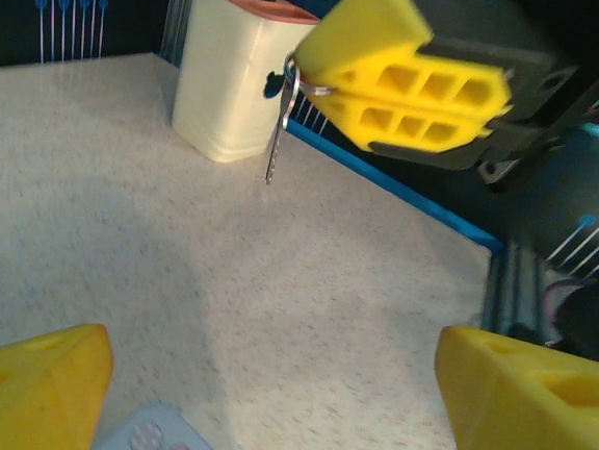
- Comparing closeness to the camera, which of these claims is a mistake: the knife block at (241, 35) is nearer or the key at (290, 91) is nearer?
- the knife block is nearer
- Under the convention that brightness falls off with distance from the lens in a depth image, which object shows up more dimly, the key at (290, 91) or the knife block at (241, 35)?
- the knife block
